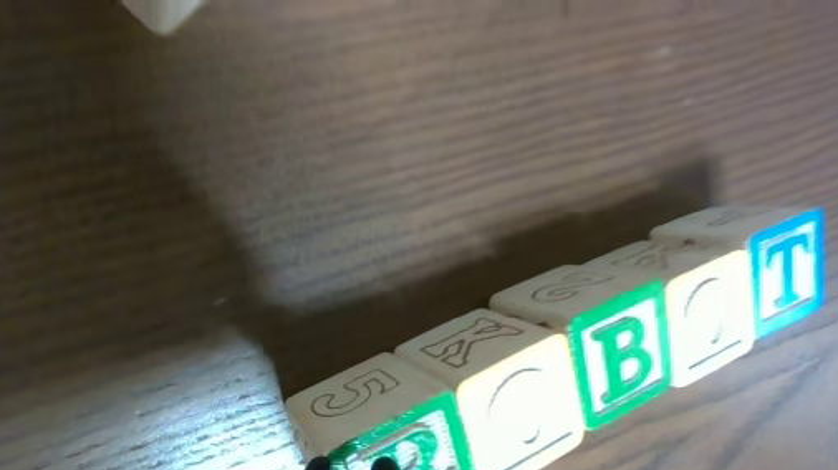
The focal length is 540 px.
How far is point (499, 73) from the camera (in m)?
0.13
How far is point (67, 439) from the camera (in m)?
0.11
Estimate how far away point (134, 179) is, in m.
0.11
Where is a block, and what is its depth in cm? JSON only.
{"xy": [779, 234], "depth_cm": 14.0}
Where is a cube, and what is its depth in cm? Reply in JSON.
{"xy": [704, 273], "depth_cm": 13.1}
